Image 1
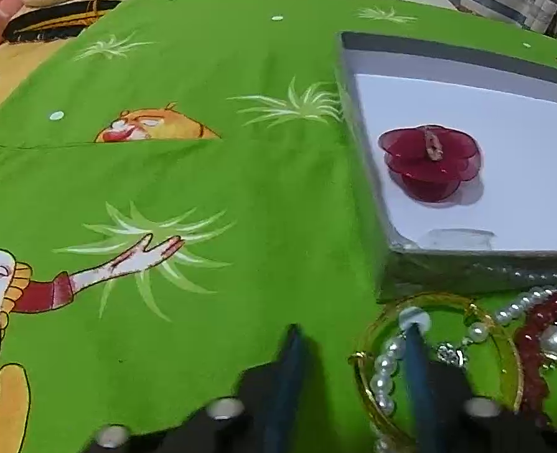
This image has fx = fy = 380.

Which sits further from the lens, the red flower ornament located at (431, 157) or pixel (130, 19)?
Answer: Pixel (130, 19)
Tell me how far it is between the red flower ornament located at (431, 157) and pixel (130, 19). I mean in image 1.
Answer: 33.1 cm
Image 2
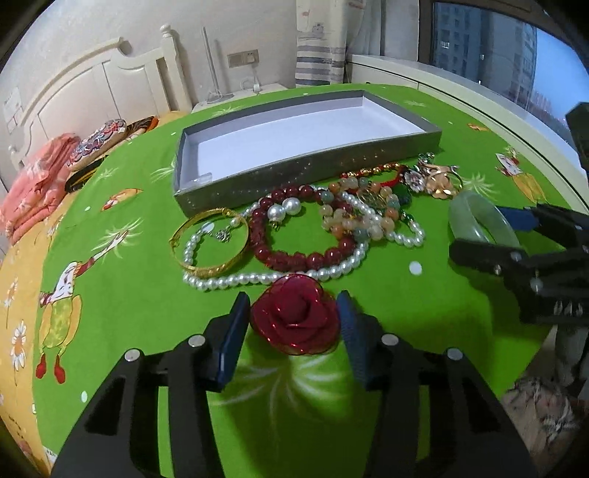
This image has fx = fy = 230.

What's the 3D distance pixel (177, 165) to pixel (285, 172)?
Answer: 10.7 cm
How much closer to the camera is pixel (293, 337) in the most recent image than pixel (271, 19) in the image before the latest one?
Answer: 21.2 cm
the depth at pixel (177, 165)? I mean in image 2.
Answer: 19.0 cm
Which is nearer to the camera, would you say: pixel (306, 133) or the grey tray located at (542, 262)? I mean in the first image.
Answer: The grey tray located at (542, 262)
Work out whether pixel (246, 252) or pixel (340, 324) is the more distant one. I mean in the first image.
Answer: Pixel (246, 252)
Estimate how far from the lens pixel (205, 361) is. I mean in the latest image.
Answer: 6.8 cm
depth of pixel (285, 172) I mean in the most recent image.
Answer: 17.7 cm
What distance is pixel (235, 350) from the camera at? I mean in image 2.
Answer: 8.2 cm
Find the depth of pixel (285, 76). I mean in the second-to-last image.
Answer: 24.2 cm
